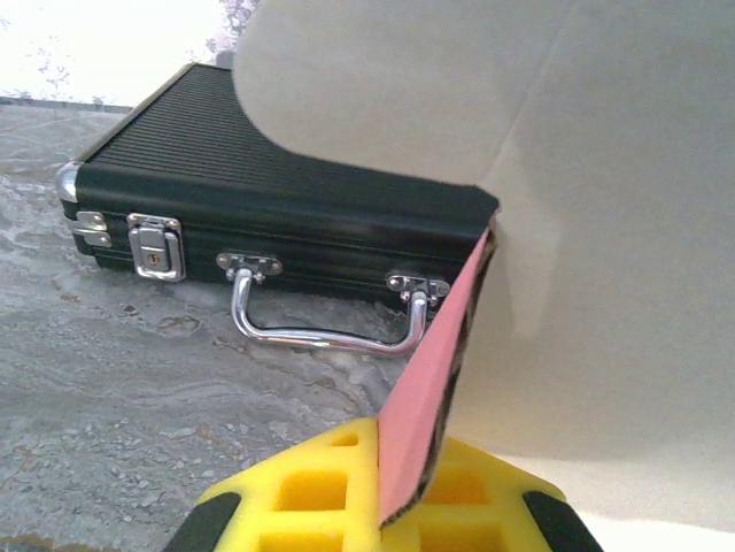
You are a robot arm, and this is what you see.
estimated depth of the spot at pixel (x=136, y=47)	424 mm.
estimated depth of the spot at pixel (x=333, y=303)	275 mm.
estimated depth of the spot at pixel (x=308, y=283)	261 mm.
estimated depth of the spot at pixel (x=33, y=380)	207 mm.
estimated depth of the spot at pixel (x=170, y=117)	288 mm.
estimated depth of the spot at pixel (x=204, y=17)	419 mm.
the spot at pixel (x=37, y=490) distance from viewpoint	172 mm.
